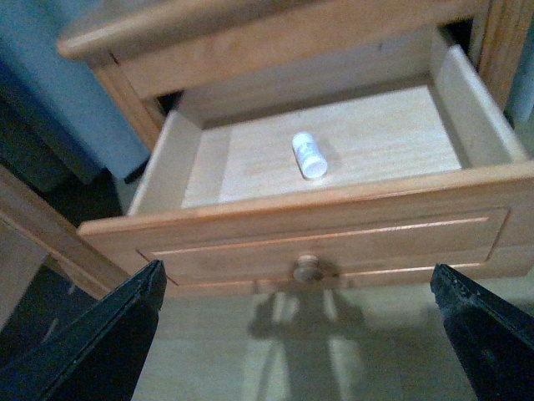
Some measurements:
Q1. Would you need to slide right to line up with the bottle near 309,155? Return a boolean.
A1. true

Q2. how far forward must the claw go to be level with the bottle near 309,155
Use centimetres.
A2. about 28.0 cm

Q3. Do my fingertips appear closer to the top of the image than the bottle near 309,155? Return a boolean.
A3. false

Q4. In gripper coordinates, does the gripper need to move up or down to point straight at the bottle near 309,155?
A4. down

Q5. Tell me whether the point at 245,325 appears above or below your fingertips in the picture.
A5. below

